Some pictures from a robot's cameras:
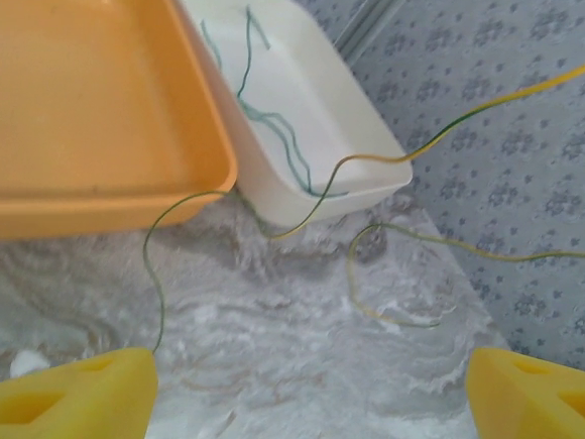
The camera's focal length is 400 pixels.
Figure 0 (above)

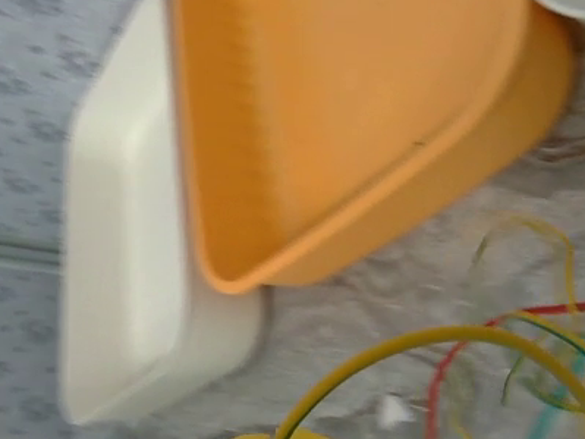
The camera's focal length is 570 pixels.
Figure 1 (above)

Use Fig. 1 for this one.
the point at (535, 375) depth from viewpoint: 25.7 cm.
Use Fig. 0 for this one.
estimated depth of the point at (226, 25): 58.8 cm.
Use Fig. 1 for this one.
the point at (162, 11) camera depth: 53.9 cm.
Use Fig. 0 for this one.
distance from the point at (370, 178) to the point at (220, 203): 25.5 cm.
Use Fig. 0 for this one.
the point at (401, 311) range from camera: 49.9 cm.
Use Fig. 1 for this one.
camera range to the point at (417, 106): 34.0 cm.
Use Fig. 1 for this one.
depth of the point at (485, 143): 24.5 cm.
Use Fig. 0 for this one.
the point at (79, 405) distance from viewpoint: 6.7 cm.
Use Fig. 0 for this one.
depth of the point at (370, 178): 59.0 cm.
